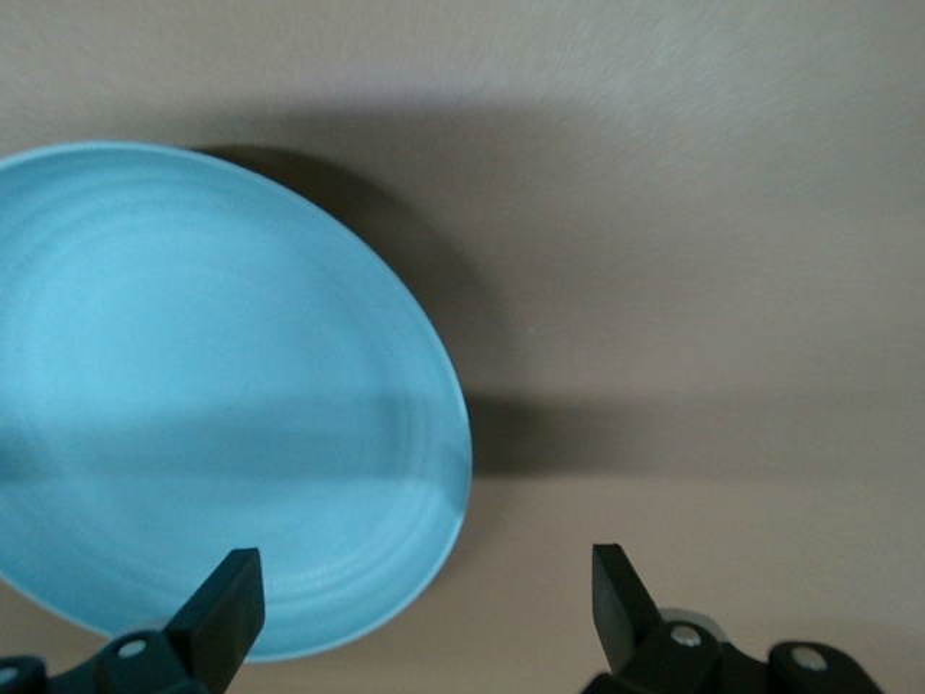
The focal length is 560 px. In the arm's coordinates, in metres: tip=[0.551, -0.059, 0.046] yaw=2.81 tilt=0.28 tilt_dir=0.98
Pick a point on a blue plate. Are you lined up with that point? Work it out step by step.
Blue plate: pixel (226, 379)
Where the gripper would land: (442, 474)
Gap right in the picture ≈ -0.079 m
Gap up in the picture ≈ 0.031 m
Picture right, in the arm's axes = (cos(yaw), sin(yaw)) = (cos(2.81), sin(2.81)) = (-0.946, 0.326)
Picture up, in the arm's axes = (-sin(yaw), cos(yaw)) = (-0.326, -0.946)
Move = gap right × picture right + gap up × picture up = -0.079 × (-0.946, 0.326) + 0.031 × (-0.326, -0.946) = (0.065, -0.055) m
New position = tip + move = (0.551, -0.059) + (0.065, -0.055) = (0.616, -0.114) m
Distance to move = √(0.065² + (-0.055)²) = 0.085 m
Lined up (within 0.02 m)? 0.085 ≥ 0.02, so no
